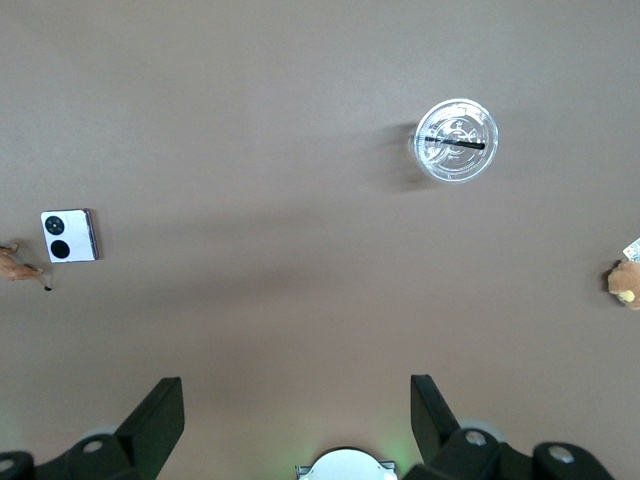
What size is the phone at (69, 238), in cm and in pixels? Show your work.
Real size ≈ 8.5 cm
Endpoints: (65, 210), (73, 261)
Size in pixels = sqrt((73 - 65)^2 + (261 - 210)^2) = 52 px
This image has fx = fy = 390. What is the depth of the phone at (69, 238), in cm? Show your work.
Distance from the camera = focal length * real size / size in pixels = 390 * 8.5 / 52 = 63.8 cm
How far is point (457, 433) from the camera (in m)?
0.109
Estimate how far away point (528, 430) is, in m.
0.704
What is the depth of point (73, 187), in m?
0.620
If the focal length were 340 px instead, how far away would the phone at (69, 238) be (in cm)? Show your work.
Distance from the camera = focal length * real size / size in pixels = 340 * 8.5 / 52 = 55.6 cm
